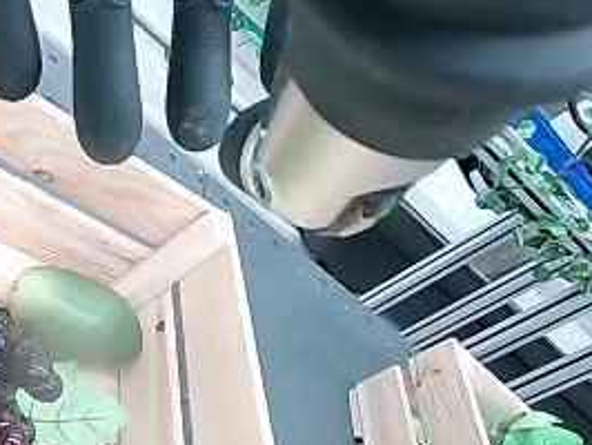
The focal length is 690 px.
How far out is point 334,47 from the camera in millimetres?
65

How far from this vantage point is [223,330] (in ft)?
1.32

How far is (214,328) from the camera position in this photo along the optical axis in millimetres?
409

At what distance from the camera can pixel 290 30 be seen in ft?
0.23

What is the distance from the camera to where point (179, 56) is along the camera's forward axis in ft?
0.52

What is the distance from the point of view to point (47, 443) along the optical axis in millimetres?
354

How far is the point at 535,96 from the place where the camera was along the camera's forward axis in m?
0.06

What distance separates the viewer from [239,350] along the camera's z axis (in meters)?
0.39

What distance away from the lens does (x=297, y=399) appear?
64.3 centimetres
